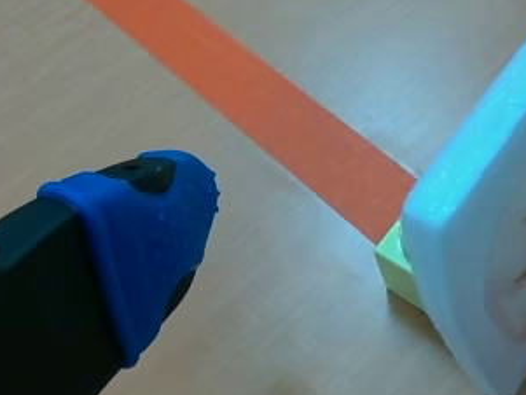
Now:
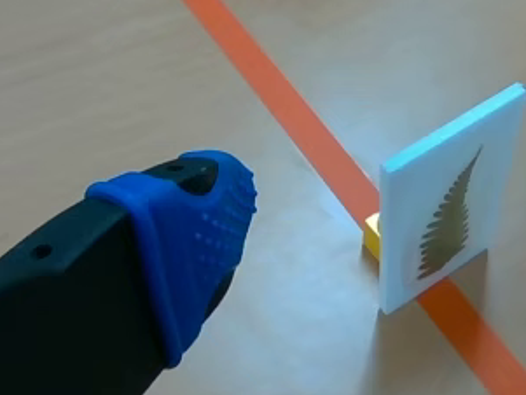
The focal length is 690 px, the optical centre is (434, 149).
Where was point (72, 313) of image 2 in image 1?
on the gripper
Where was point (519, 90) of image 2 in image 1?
moved
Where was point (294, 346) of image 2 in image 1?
out of view
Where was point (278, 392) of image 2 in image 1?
out of view
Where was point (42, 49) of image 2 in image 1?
out of view
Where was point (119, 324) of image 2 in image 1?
on the gripper
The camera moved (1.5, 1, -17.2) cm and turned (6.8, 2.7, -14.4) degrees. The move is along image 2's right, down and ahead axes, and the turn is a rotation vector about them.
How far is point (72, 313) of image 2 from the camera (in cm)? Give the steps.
Match in image 1: it moves with the camera, so can't triangulate
Depth ≈ 8.1 cm
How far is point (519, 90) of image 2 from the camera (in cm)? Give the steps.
Match in image 1: it moved, so can't triangulate
Depth ≈ 26.2 cm
